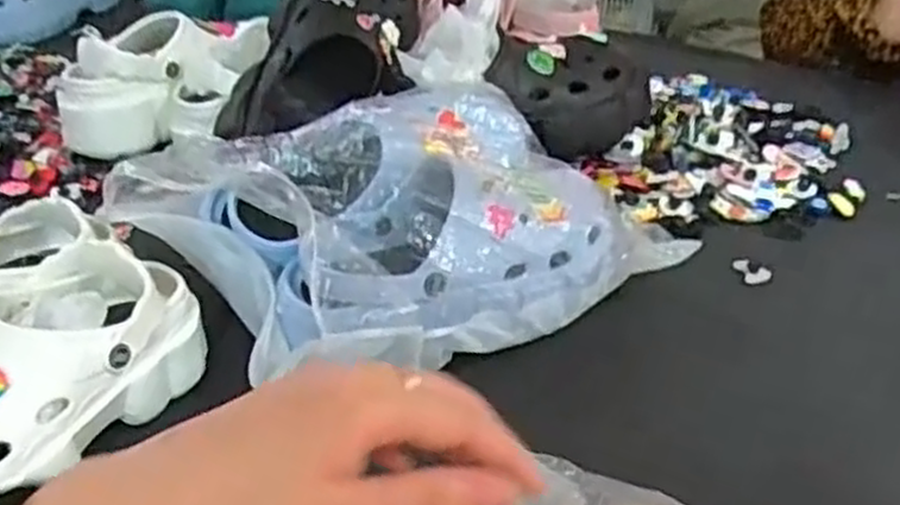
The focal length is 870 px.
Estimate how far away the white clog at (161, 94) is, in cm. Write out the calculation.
Edges: (55, 96), (269, 40)
Real size ~ 22.2 cm
Apparent size = sqrt((269 - 55)**2 + (96 - 40)**2) = 221 px
Depth = focal length * real size / apparent size = 870 * 22.2 / 221 = 87.4 cm
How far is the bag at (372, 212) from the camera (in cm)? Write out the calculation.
Edges: (102, 204), (696, 249)
Real size ~ 42.9 cm
Apparent size = sqrt((696 - 102)**2 + (249 - 204)**2) = 596 px
Depth = focal length * real size / apparent size = 870 * 42.9 / 596 = 62.6 cm
